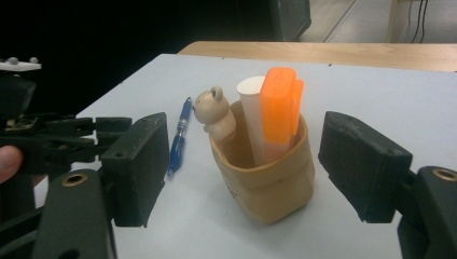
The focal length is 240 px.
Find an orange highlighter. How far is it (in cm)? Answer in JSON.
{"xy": [281, 90], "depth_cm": 11.3}
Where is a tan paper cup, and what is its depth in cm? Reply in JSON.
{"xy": [271, 188], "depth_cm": 15.3}
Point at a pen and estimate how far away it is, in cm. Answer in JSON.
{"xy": [178, 141], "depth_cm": 28.8}
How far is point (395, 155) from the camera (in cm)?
6.8
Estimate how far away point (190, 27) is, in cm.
105.6
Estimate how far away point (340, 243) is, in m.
0.166
